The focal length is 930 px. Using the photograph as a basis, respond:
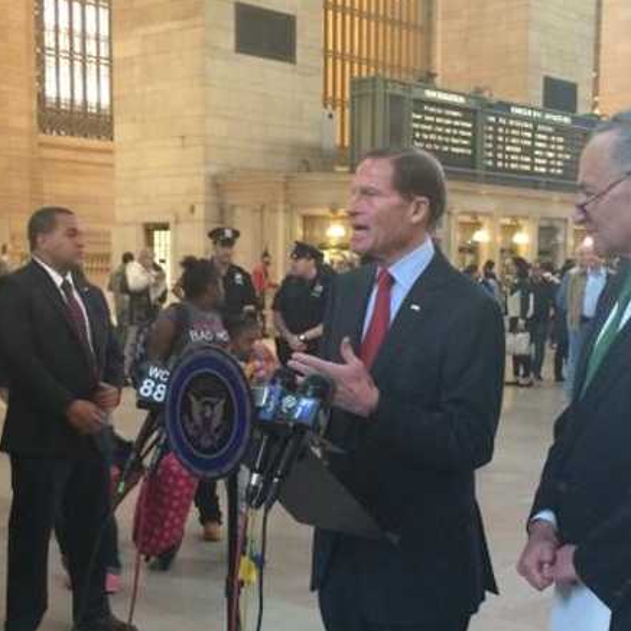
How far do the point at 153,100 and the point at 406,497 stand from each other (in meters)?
16.2

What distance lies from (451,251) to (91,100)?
15441 mm

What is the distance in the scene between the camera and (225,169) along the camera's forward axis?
16.8 metres

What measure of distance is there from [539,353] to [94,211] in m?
17.3

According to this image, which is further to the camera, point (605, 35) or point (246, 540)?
point (605, 35)

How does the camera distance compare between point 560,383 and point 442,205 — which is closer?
point 442,205

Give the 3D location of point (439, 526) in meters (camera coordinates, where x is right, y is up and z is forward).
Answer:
(0.29, -0.48, 2.17)

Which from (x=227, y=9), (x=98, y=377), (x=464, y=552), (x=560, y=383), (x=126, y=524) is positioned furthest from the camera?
(x=227, y=9)

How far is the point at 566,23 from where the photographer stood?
21920mm

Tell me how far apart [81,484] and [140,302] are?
8.55 metres

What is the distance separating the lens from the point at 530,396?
11.3 meters

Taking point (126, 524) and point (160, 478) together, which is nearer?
point (160, 478)

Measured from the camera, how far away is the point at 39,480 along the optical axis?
3976 millimetres

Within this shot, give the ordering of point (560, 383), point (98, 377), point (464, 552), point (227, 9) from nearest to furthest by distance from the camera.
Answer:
point (464, 552) → point (98, 377) → point (560, 383) → point (227, 9)

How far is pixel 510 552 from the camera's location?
17.5 ft

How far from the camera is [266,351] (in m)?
2.19

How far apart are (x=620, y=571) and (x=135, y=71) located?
17.1 m

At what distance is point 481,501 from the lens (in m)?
6.34

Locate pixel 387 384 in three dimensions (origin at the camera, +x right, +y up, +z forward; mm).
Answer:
(166, -158, 2151)

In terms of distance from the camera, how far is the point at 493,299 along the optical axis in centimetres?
213

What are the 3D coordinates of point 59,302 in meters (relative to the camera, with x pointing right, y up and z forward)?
(-1.08, 0.06, 3.98)

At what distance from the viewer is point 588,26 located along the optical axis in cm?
2256

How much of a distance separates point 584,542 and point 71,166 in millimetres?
26196
